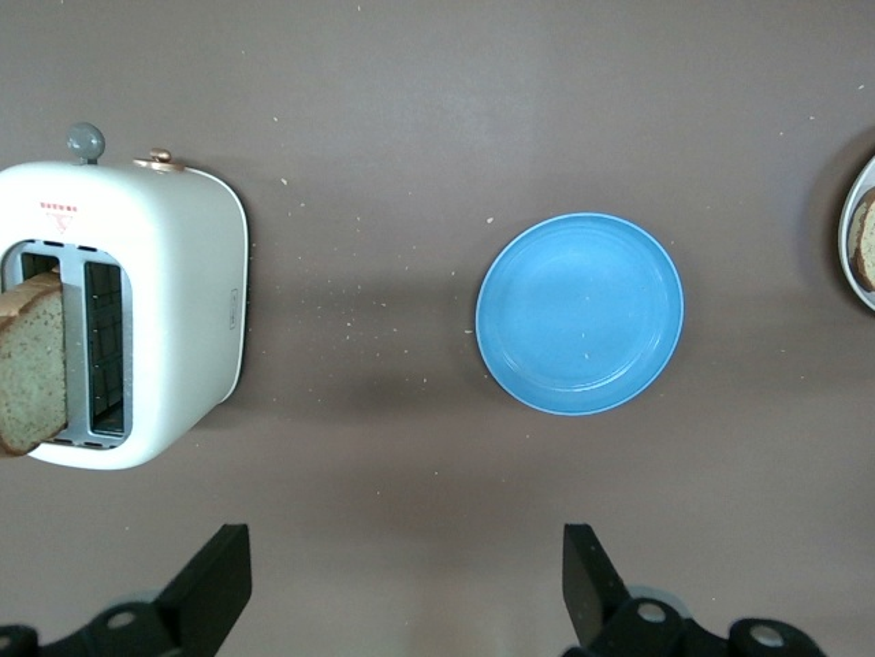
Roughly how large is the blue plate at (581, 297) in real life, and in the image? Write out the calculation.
Actual span ≈ 19.9 cm
Edges: (476, 314), (682, 314)
Apparent span = 682 - 476 = 206 px
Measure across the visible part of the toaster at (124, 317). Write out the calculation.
Actual span ≈ 21.8 cm
Edges: (124, 166), (124, 467)
Apparent span = 467 - 166 = 301 px
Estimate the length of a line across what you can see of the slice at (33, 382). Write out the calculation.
Actual span ≈ 11.5 cm
Edges: (33, 277), (33, 448)
Apparent span = 448 - 277 = 171 px
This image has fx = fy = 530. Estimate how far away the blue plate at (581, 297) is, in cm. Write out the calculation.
Depth = focal length × actual span / apparent span = 530 × 19.9 / 206 = 51.2 cm
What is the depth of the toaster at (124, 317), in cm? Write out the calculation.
Depth = focal length × actual span / apparent span = 530 × 21.8 / 301 = 38.4 cm
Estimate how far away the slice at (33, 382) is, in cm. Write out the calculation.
Depth = focal length × actual span / apparent span = 530 × 11.5 / 171 = 35.6 cm
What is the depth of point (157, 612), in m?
0.110
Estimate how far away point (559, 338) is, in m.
0.528
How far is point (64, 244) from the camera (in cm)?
35.4
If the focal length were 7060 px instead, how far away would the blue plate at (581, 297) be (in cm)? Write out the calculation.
Depth = focal length × actual span / apparent span = 7060 × 19.9 / 206 = 682.0 cm
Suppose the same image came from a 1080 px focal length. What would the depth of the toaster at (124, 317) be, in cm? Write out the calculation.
Depth = focal length × actual span / apparent span = 1080 × 21.8 / 301 = 78.2 cm
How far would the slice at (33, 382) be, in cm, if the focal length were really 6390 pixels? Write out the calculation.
Depth = focal length × actual span / apparent span = 6390 × 11.5 / 171 = 429.7 cm
